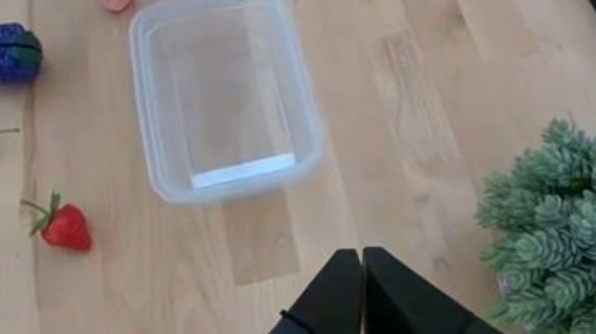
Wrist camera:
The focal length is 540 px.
Q: How far do the fingertips need to slide left or right to match up with the red toy strawberry at (60, 226)?
a) left by 18.3 cm
b) right by 18.3 cm
A: a
Q: If the end effector travels 10 cm straight along where it's pointed, does it stop short of the red toy strawberry at (60, 226)?
a) Yes
b) No
A: a
